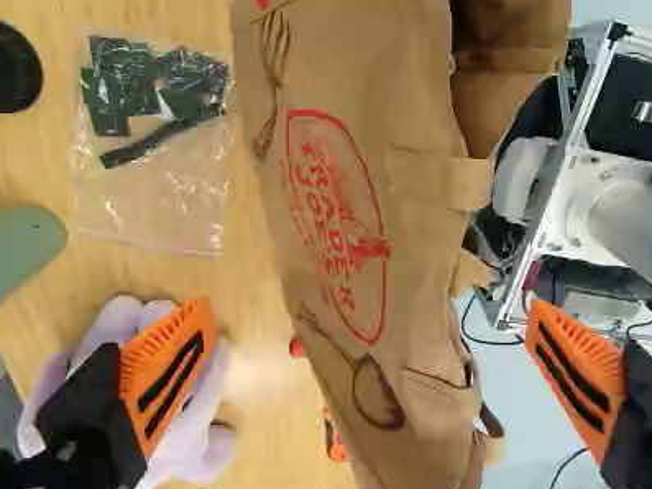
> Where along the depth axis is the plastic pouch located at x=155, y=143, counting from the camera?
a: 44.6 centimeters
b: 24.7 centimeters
a
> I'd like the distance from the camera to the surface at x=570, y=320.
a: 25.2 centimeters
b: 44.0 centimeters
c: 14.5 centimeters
c
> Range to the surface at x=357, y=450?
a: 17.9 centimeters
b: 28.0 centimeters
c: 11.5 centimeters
b
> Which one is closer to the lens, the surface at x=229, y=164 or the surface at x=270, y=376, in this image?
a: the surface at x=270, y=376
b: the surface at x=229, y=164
b
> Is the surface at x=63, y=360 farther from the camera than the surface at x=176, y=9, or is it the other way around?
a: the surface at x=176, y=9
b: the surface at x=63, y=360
b
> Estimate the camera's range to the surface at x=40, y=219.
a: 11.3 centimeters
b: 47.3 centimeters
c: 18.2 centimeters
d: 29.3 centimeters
b
